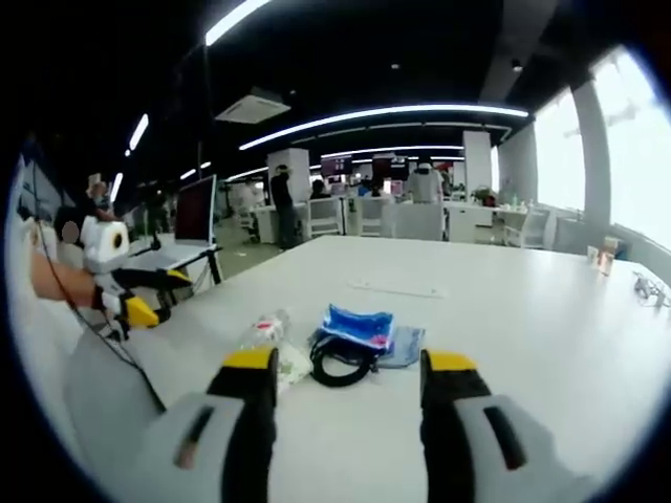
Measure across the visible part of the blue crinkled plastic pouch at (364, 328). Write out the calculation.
Actual span ≈ 12.9 cm
Edges: (322, 323), (391, 332)
Apparent span = √((391 − 322)² + (332 − 323)²) = 70 px
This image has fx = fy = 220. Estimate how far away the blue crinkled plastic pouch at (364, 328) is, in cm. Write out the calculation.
Depth = focal length × actual span ÷ apparent span = 220 × 12.9 ÷ 70 = 40.5 cm
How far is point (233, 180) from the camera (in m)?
5.223
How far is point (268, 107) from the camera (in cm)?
268.7
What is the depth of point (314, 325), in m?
0.477
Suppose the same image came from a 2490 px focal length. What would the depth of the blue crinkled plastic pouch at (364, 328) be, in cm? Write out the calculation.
Depth = focal length × actual span ÷ apparent span = 2490 × 12.9 ÷ 70 = 458.9 cm
